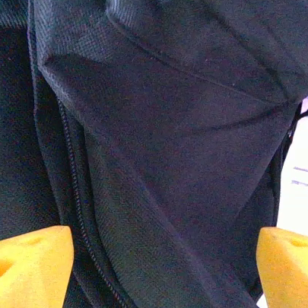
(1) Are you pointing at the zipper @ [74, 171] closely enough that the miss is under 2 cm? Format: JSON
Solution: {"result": false}
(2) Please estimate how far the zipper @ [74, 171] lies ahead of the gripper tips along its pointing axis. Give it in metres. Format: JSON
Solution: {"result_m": 0.025}
